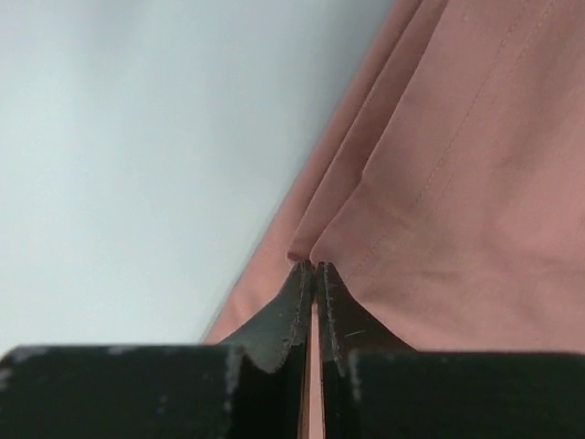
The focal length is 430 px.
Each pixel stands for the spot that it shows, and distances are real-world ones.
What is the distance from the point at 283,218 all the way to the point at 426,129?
0.218ft

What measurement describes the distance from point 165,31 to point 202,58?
0.02 metres

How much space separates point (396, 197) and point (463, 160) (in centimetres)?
2.9

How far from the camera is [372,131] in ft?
0.58

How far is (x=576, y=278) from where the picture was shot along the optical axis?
0.565ft

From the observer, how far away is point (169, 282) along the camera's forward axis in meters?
0.21

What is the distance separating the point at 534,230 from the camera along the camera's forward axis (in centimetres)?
17.0

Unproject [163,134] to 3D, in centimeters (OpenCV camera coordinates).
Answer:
(-5.3, -3.5, 18.5)

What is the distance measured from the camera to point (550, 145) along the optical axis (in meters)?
0.16

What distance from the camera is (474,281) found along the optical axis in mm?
183

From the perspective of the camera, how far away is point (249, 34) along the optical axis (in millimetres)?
169

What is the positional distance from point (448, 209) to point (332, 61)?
73 millimetres

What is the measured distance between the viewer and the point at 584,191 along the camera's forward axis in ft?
0.53

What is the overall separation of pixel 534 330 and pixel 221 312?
0.14 metres

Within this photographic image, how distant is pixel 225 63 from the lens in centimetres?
17.3

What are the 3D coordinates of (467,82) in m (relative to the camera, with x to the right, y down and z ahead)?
(0.064, -0.050, 0.161)

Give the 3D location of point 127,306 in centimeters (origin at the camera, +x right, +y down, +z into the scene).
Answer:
(-7.8, 4.1, 21.3)
